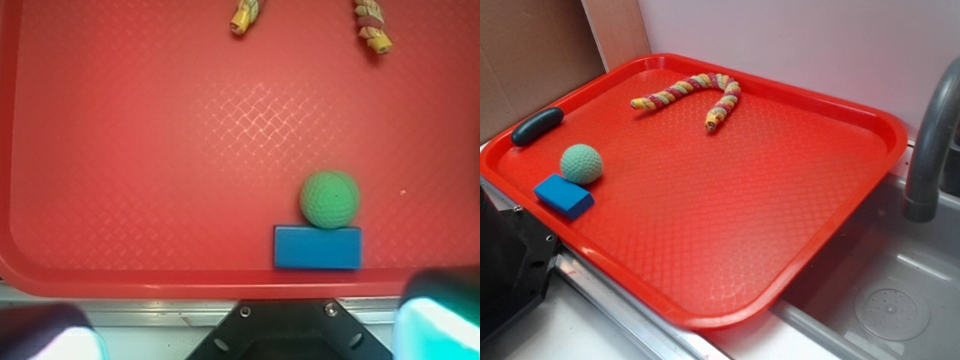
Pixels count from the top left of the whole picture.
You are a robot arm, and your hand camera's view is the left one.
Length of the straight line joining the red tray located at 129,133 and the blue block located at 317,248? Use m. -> 0.163 metres
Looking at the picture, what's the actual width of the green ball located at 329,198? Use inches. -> 1.6 inches
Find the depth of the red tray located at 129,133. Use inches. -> 11.8 inches
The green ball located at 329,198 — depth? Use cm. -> 27.9 centimetres
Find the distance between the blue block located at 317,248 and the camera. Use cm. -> 28.4 centimetres
